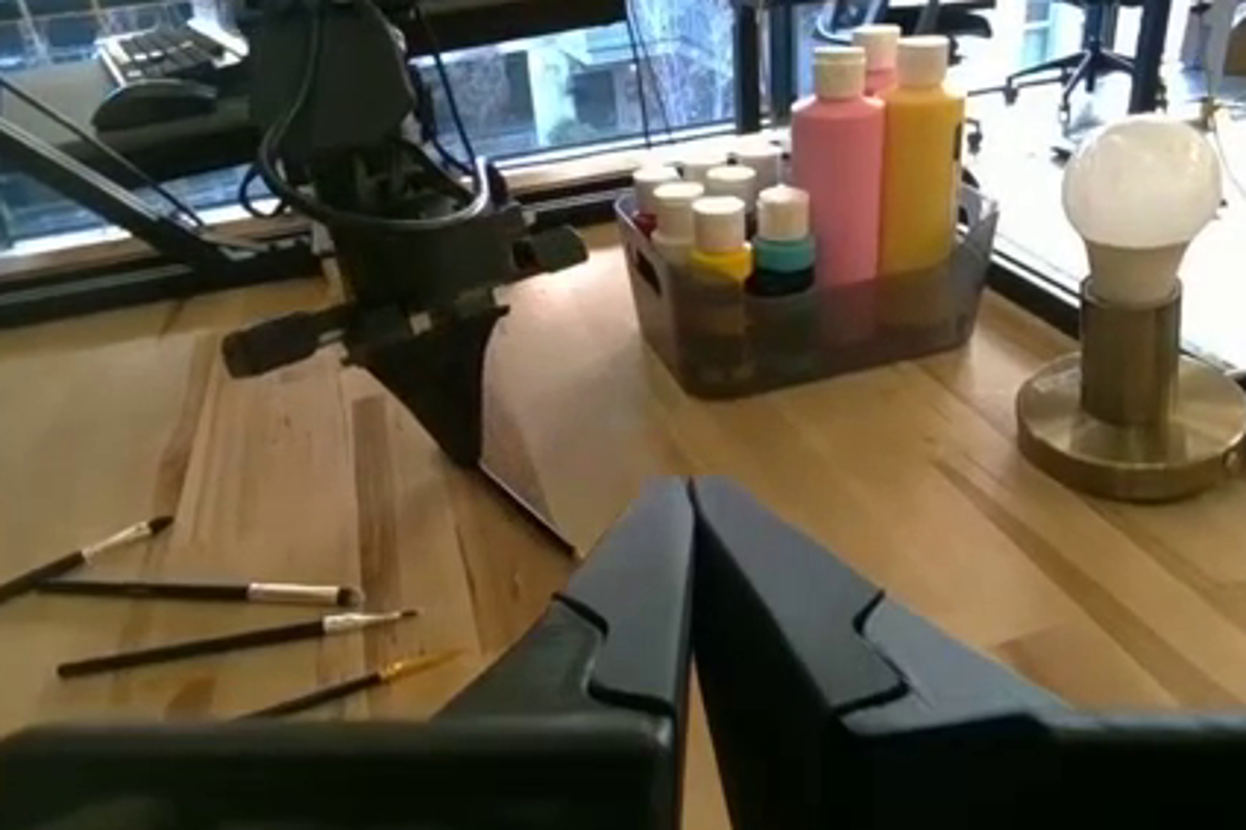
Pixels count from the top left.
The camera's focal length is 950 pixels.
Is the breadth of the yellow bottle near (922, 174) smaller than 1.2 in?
no
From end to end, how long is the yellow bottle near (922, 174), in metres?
0.123 m end to end.
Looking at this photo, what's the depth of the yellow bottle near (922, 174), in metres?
It's about 0.515 m away.
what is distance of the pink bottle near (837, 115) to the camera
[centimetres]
Somewhere near 49.6 cm.
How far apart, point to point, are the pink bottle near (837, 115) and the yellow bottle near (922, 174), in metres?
That's roughly 0.060 m.
